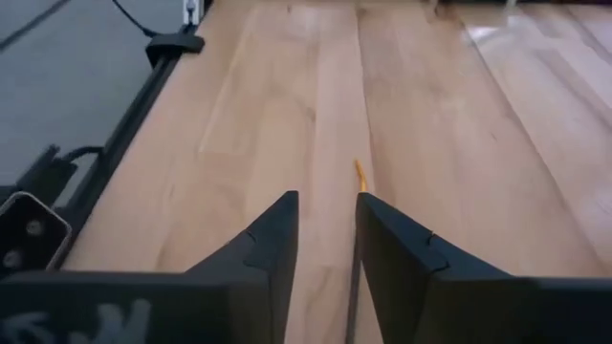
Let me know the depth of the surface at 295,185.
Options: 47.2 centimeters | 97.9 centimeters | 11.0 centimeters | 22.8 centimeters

22.8 centimeters

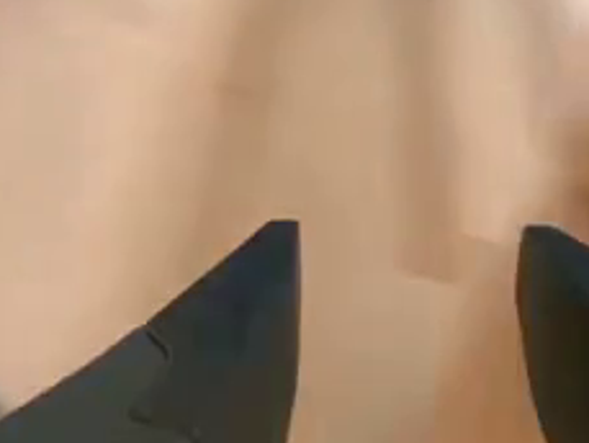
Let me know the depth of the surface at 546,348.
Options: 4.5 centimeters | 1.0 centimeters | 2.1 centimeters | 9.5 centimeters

9.5 centimeters

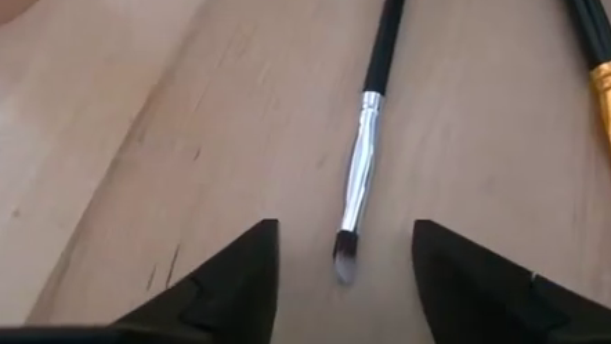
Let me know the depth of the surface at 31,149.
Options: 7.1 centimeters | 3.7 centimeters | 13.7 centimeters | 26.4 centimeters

13.7 centimeters

